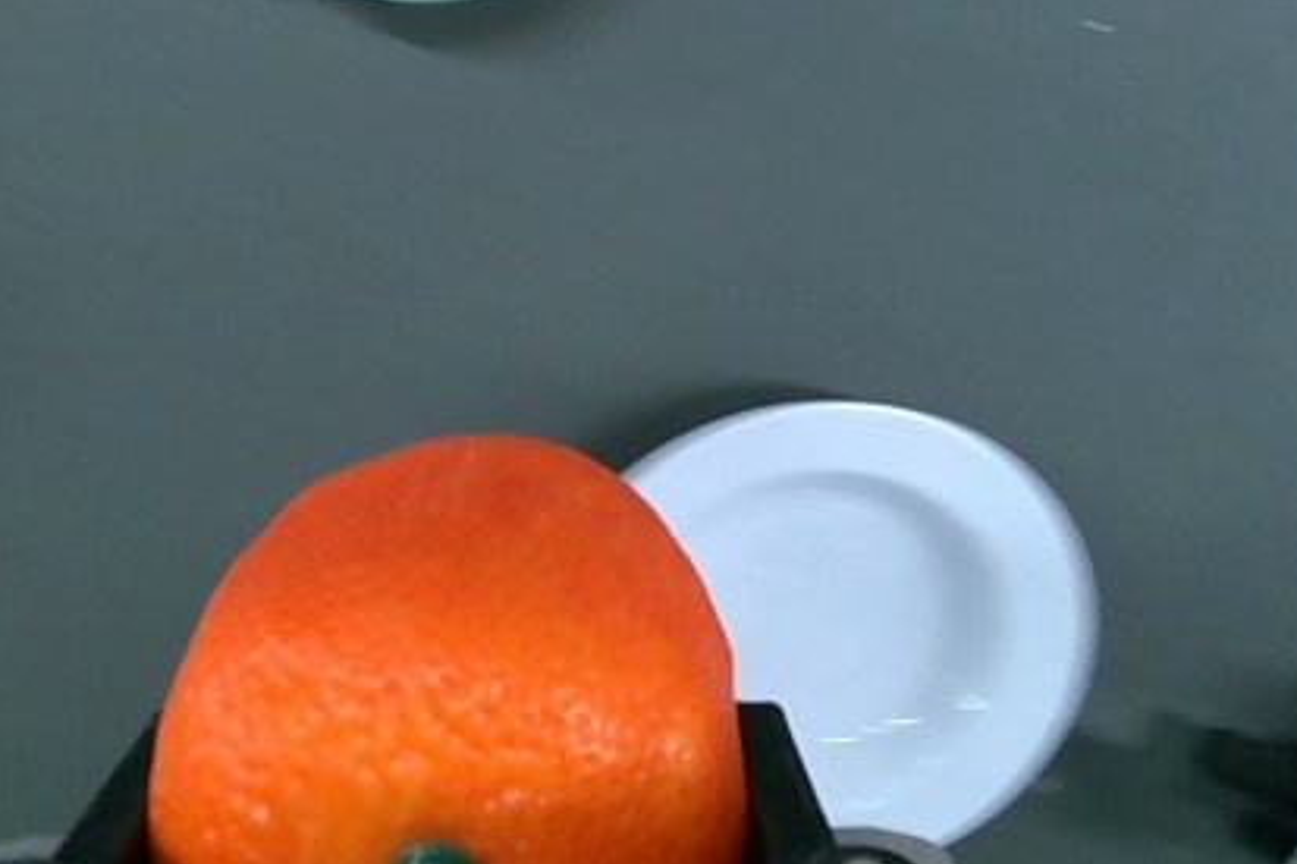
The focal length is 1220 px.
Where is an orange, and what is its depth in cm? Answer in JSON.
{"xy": [447, 774], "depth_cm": 11.6}
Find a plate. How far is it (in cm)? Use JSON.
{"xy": [899, 573], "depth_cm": 49.4}
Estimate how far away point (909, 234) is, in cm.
46.3
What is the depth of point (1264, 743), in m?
0.539
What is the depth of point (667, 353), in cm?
47.5
